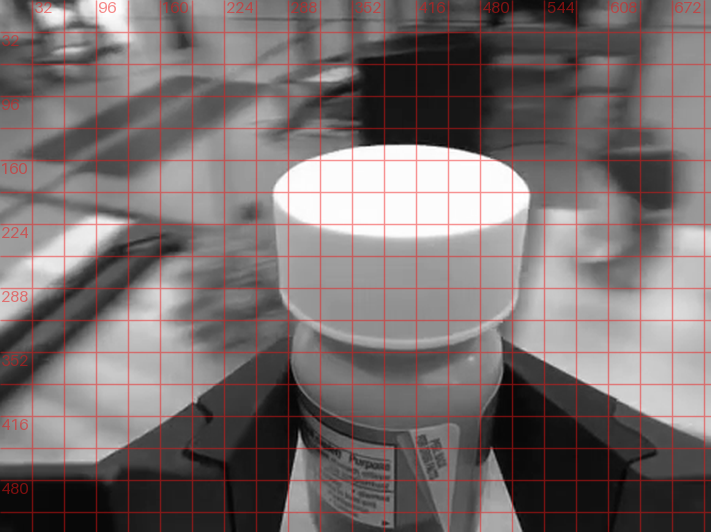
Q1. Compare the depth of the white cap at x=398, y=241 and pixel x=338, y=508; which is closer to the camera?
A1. The white cap at x=398, y=241, it seems.

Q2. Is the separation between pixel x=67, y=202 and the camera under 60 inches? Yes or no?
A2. No.

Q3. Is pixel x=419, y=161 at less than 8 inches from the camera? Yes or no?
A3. Yes.

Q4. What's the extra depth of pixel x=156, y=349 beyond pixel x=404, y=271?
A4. Pixel x=156, y=349 is 18 inches farther back.

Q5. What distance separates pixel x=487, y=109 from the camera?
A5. Close to 91 inches.

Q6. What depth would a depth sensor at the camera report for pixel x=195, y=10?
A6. 205 inches, roughly.

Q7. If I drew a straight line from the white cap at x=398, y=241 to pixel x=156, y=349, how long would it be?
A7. Straight line: 21 inches.

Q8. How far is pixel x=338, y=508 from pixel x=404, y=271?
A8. roughly 2 inches

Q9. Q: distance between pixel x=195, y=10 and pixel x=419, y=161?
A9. It's about 236 inches.

